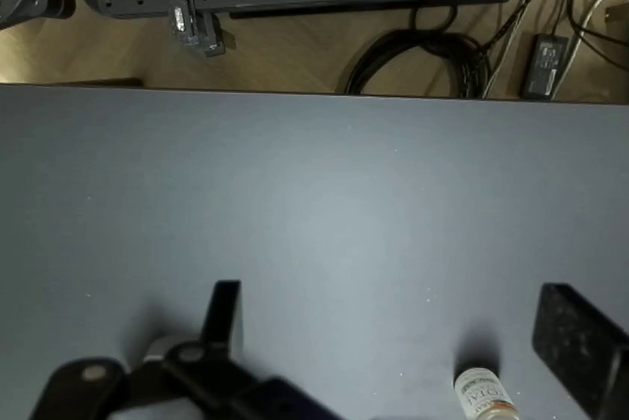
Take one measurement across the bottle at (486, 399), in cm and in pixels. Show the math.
Actual size ≈ 4.9 cm
Edge pixels: (464, 410), (505, 390)
Size in the image = √((505 − 464)² + (410 − 390)²) = 46 px
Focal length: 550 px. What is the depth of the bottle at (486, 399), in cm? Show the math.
Depth = focal length × actual size / size in the image = 550 × 4.9 / 46 = 58.6 cm
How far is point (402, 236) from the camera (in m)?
0.58
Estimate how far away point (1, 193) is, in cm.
57.9
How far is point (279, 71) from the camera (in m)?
1.25
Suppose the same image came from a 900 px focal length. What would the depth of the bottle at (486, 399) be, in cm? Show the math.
Depth = focal length × actual size / size in the image = 900 × 4.9 / 46 = 95.9 cm
